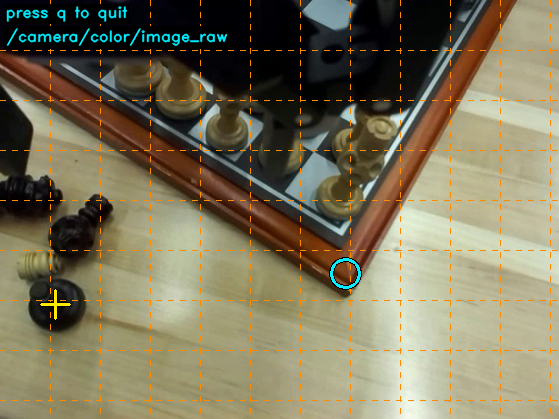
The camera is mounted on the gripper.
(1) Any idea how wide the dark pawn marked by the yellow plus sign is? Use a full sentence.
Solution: The dark pawn marked by the yellow plus sign measures 3.1 centimetres across.
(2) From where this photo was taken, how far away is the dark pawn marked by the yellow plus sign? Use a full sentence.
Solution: Measured from the camera, the dark pawn marked by the yellow plus sign is 24.5 centimetres away.
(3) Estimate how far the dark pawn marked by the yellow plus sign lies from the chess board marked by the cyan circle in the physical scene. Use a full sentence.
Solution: The chess board marked by the cyan circle and the dark pawn marked by the yellow plus sign are 17.4 centimetres apart.
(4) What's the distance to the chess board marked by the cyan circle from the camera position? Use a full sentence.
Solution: By my estimate, the chess board marked by the cyan circle is 26.7 centimetres from the camera.
